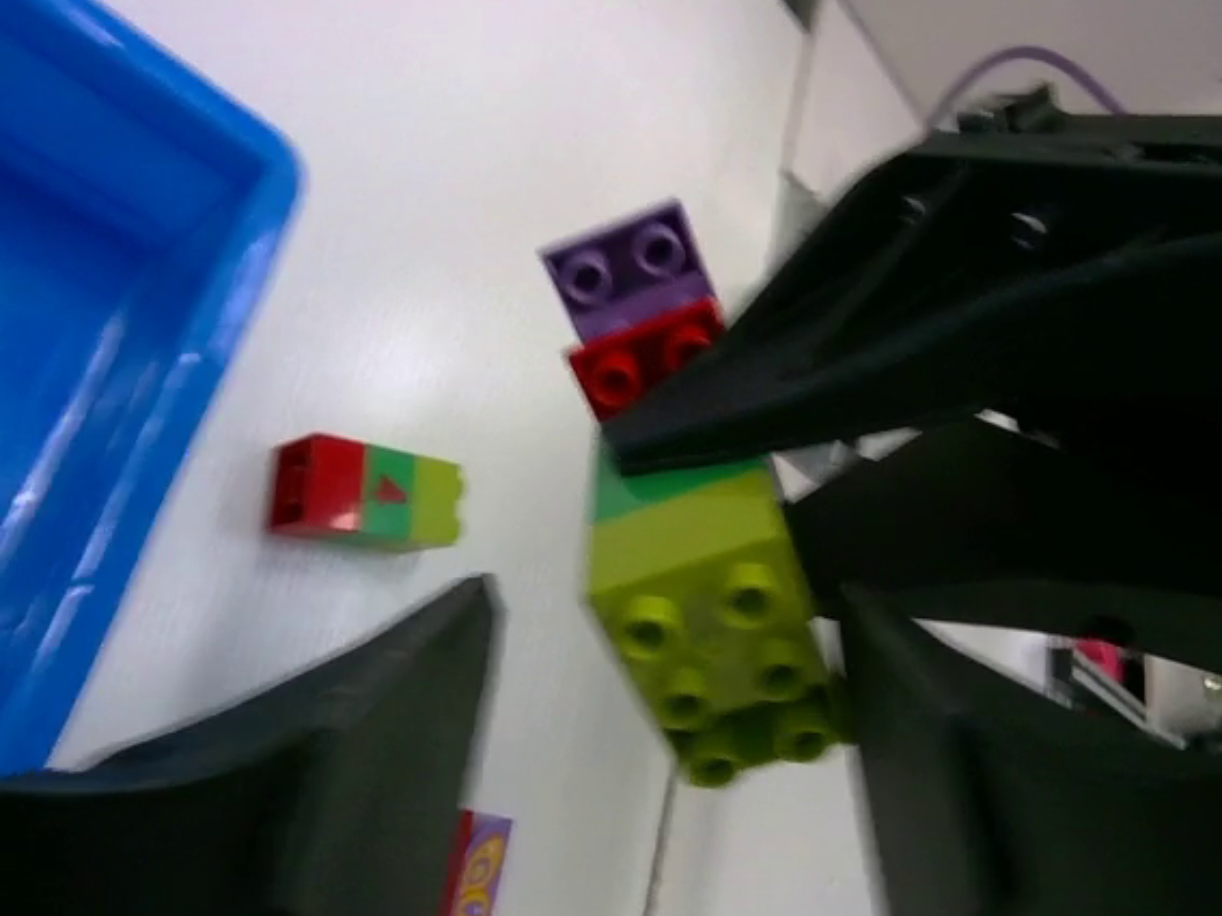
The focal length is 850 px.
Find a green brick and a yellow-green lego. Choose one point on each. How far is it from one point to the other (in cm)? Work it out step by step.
Green brick: at (391, 470), depth ≈ 29.7 cm
Yellow-green lego: at (701, 604), depth ≈ 12.7 cm
Difference across the image ≈ 11.1 cm
Depth difference = 29.7 - 12.7 = 17.0 cm
Total distance = √(difference across the image² + depth difference²) = √(11.1² + 17.0²) = 20.3 cm
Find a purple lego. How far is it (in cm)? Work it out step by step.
Location: (634, 270)
Edge pixels: (560, 299), (695, 247)
Apparent size = √((695 - 560)² + (299 - 247)²) = 145 px
Physical size ≈ 3.0 cm
Distance = focal length × physical size / apparent size = 850 × 3.0 / 145 = 17.6 cm
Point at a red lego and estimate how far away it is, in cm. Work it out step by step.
Location: (626, 363)
Edge pixels: (583, 387), (722, 324)
Apparent size = √((722 - 583)² + (387 - 324)²) = 153 px
Physical size ≈ 3.0 cm
Distance = focal length × physical size / apparent size = 850 × 3.0 / 153 = 16.7 cm
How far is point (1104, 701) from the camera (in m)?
0.897
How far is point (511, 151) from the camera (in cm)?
39.8
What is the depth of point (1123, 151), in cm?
12.6
